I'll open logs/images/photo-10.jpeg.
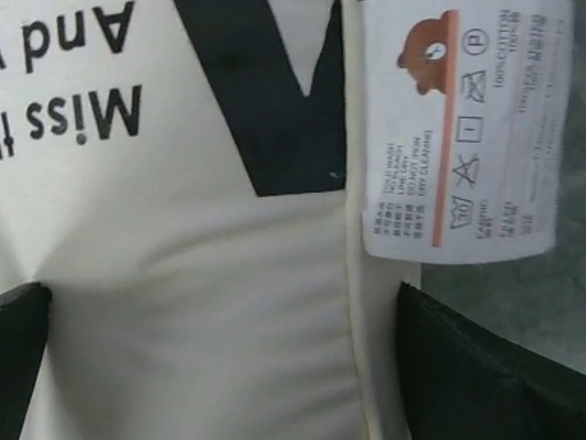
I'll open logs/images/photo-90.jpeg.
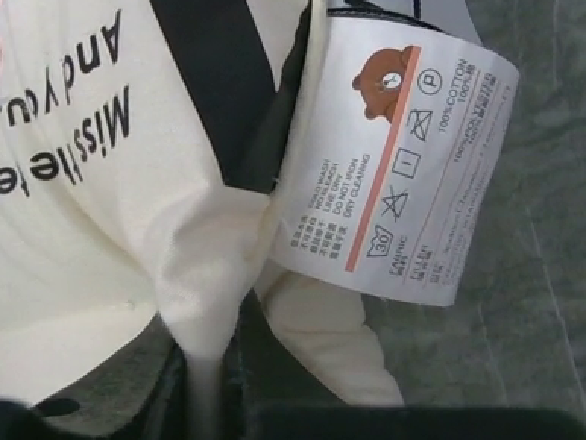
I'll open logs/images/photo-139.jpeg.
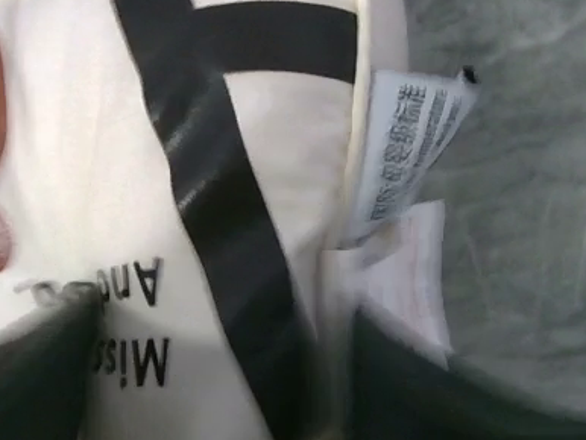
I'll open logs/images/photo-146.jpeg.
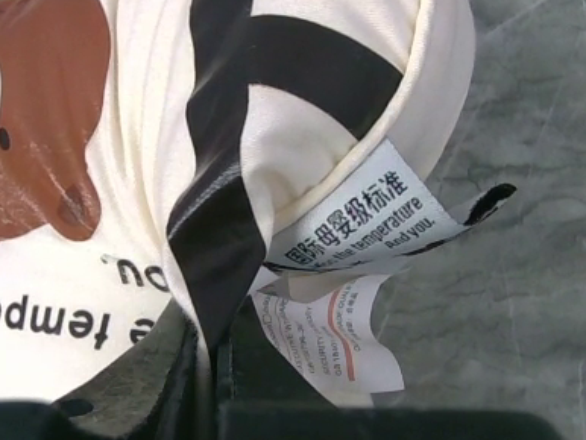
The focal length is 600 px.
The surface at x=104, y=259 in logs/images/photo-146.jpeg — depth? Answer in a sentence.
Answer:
From where the picture was taken, the surface at x=104, y=259 in logs/images/photo-146.jpeg is about 15.0 cm away.
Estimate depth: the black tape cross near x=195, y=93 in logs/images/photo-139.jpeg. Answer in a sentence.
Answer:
The camera depth at the black tape cross near x=195, y=93 in logs/images/photo-139.jpeg is 12.4 cm.
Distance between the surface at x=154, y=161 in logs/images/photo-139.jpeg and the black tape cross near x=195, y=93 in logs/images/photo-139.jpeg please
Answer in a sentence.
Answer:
A string stretched from the surface at x=154, y=161 in logs/images/photo-139.jpeg to the black tape cross near x=195, y=93 in logs/images/photo-139.jpeg would measure 1.7 cm.
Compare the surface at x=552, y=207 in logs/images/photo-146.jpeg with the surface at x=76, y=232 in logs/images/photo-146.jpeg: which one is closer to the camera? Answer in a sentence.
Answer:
In the depth comparison of the surface at x=552, y=207 in logs/images/photo-146.jpeg and the surface at x=76, y=232 in logs/images/photo-146.jpeg, the closer one is the surface at x=76, y=232 in logs/images/photo-146.jpeg.
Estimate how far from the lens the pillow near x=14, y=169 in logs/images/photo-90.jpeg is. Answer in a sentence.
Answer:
Along the camera's viewing axis, the pillow near x=14, y=169 in logs/images/photo-90.jpeg is 15.0 cm out.
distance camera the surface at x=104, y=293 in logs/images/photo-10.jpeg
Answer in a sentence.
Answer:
The depth of the surface at x=104, y=293 in logs/images/photo-10.jpeg is 13.8 cm.
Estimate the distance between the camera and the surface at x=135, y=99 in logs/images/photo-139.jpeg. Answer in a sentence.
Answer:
The range from the camera to the surface at x=135, y=99 in logs/images/photo-139.jpeg is 12.9 cm.
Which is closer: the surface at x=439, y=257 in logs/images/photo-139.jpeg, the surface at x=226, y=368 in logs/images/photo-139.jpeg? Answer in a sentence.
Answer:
Comparing how far the surface at x=439, y=257 in logs/images/photo-139.jpeg and the surface at x=226, y=368 in logs/images/photo-139.jpeg are from the camera, the nearer is the surface at x=226, y=368 in logs/images/photo-139.jpeg.
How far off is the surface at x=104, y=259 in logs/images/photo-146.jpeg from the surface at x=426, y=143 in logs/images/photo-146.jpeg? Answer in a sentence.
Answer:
Between the surface at x=426, y=143 in logs/images/photo-146.jpeg and the surface at x=104, y=259 in logs/images/photo-146.jpeg, the distance is 8.4 cm.
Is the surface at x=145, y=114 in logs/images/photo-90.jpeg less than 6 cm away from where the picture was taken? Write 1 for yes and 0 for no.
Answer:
0
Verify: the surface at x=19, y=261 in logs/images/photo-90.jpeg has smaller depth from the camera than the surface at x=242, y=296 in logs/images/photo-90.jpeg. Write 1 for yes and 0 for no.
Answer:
0
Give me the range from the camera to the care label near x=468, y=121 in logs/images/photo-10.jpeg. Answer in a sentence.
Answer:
Seen from the camera, the care label near x=468, y=121 in logs/images/photo-10.jpeg lies at a depth of 11.4 cm.
